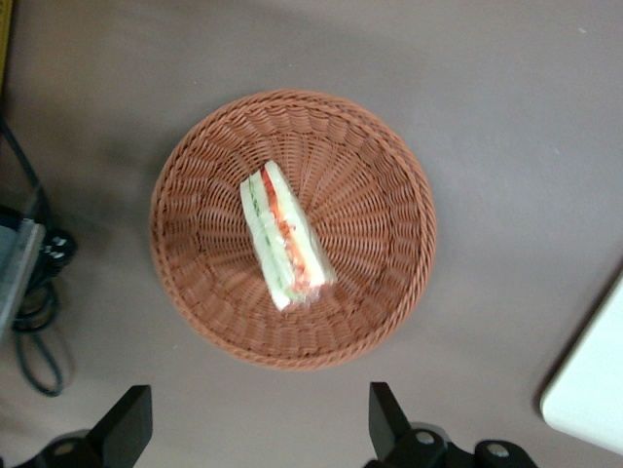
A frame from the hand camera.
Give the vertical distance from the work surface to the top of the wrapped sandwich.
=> 4.7 inches.
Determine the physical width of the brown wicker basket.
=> 11.4 inches.
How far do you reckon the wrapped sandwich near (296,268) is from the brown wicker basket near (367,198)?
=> 5.3 inches.
